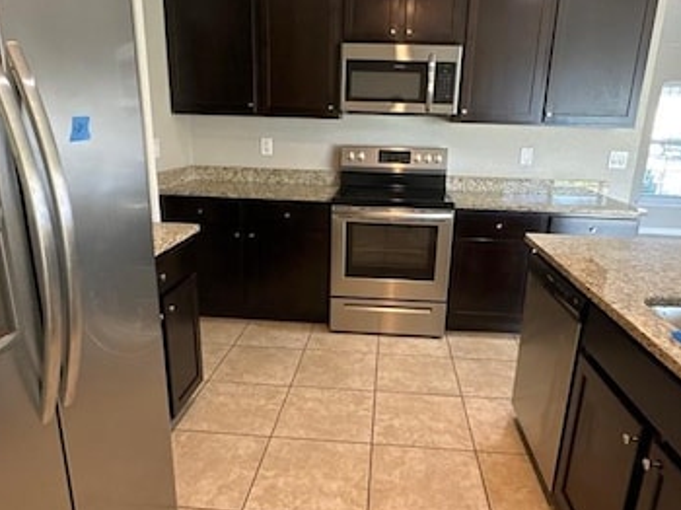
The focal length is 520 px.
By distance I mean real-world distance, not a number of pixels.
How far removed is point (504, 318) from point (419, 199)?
0.98 metres

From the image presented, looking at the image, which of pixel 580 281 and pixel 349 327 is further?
pixel 349 327

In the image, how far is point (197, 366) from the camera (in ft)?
8.49

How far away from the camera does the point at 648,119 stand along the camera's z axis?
238 inches

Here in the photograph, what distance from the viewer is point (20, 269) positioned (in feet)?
3.12

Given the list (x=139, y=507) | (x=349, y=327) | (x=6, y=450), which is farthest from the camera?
(x=349, y=327)

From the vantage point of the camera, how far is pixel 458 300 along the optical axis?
3393 millimetres

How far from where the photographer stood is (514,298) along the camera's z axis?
11.0 ft

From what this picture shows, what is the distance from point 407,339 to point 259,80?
199cm

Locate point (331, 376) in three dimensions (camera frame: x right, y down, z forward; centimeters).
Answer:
(-4, 69, 288)

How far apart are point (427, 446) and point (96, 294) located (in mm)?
1623

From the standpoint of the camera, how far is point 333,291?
11.2 feet

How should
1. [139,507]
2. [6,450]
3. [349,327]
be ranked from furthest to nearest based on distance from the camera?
[349,327] > [139,507] > [6,450]

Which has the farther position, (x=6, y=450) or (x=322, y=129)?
(x=322, y=129)

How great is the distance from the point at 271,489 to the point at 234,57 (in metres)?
2.69

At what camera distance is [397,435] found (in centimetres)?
235

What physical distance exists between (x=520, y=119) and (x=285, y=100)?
1564 millimetres

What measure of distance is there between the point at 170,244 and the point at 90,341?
36.9 inches

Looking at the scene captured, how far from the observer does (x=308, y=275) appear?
11.3ft

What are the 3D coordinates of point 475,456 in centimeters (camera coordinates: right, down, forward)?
(60, 89, 221)

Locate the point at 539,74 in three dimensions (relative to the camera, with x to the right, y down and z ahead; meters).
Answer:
(1.28, -1.15, 3.32)

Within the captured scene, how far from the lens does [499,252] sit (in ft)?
10.8

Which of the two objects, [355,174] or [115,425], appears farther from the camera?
[355,174]
